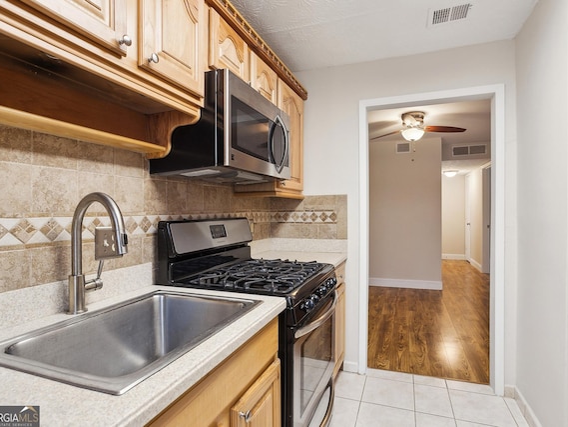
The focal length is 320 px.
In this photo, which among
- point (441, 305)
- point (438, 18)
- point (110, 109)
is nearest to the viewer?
point (110, 109)

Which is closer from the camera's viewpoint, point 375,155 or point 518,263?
point 518,263

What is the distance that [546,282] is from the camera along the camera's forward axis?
5.08ft

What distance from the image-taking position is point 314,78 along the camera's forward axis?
2559 mm

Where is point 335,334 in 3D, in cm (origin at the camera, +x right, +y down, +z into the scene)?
(34, 77, 203)

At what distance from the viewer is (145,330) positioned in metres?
1.24

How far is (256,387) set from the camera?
1.01m

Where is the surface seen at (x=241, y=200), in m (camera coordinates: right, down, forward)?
(-0.30, -0.09, 2.28)

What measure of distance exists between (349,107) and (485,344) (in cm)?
242

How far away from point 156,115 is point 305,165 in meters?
1.38

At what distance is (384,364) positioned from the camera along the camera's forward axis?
97.8 inches

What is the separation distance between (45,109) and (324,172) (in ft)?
5.99

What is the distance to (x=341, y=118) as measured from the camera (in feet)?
8.11

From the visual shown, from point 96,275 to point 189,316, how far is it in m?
0.37

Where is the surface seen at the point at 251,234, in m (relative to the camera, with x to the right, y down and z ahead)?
(-0.22, 0.14, 2.16)

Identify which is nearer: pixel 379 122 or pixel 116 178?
pixel 116 178

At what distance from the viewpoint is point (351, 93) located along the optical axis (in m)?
2.45

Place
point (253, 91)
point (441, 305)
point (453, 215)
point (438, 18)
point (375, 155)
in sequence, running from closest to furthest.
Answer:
point (253, 91) → point (438, 18) → point (441, 305) → point (375, 155) → point (453, 215)

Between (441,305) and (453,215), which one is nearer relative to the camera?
(441,305)

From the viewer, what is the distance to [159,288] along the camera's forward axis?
1.42 metres

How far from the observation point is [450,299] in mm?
4364

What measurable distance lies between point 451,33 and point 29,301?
256 cm

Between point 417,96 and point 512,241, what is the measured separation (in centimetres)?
118
